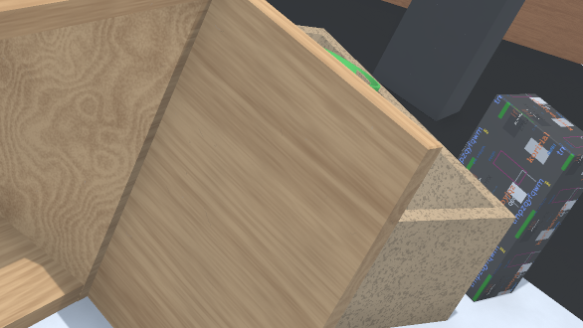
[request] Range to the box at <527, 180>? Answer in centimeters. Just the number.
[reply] 91.2
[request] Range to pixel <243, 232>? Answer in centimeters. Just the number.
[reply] 61.8
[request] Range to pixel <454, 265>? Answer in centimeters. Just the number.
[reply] 85.4
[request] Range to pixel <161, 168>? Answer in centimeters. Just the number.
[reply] 66.0
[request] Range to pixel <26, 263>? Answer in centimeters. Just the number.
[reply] 70.7
